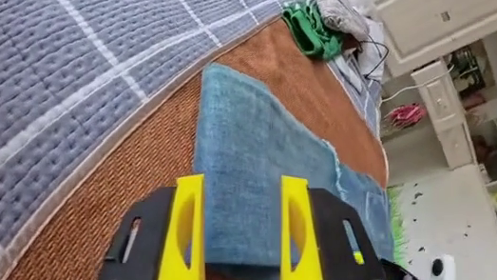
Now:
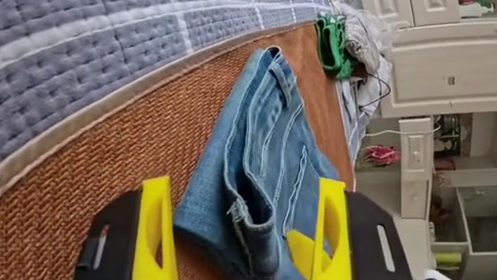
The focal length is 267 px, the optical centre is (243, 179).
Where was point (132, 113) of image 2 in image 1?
[104, 172]
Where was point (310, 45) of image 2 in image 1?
[282, 39]
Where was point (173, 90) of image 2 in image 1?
[137, 139]
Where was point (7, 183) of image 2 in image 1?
[19, 253]
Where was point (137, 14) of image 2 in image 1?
[85, 91]
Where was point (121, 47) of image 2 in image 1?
[79, 123]
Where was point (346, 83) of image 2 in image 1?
[340, 59]
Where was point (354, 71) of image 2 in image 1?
[345, 44]
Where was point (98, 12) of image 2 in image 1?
[52, 105]
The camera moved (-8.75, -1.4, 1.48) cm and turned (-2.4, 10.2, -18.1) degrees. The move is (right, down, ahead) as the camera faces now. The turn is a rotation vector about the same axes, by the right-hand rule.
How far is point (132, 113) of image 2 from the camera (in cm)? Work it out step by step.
In image 1: (104, 172)
Lens distortion: too large to triangulate
Depth by eye ≈ 22.9 cm
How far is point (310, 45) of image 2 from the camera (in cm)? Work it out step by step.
In image 1: (282, 39)
Lens distortion: too large to triangulate
Depth by eye ≈ 78.7 cm
